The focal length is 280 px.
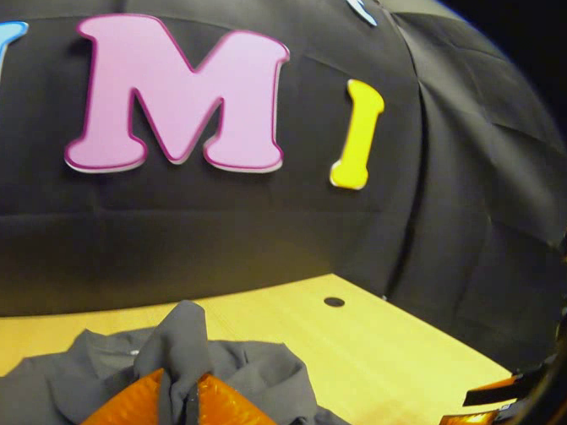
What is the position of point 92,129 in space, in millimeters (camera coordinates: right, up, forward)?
(-243, 143, 288)

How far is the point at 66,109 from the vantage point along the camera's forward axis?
0.26 meters

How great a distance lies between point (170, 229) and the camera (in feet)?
1.36

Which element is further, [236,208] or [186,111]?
[236,208]

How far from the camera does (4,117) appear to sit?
0.20 m

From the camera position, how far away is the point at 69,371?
0.23 meters

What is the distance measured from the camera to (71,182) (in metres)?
0.29

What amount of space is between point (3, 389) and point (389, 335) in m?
0.68

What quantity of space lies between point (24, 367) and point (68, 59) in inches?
21.08

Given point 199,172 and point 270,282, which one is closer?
point 199,172

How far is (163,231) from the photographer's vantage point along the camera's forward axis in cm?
40.9

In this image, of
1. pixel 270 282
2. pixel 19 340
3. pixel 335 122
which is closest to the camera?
pixel 19 340

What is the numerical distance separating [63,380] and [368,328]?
563 millimetres

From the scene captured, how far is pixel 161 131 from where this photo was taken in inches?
13.77

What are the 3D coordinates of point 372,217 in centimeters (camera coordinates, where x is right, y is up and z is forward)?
(25.4, -0.7, 74.1)

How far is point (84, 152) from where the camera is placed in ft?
0.95

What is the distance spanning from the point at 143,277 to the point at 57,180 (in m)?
0.25

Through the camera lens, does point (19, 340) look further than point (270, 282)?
No

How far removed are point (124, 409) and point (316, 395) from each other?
341 mm

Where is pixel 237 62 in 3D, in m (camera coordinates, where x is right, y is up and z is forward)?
(-0.045, 0.283, 0.384)

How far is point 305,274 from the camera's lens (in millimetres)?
673

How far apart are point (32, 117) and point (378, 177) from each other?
74.5cm

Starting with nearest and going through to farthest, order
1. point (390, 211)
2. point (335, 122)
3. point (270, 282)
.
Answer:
point (335, 122) < point (270, 282) < point (390, 211)
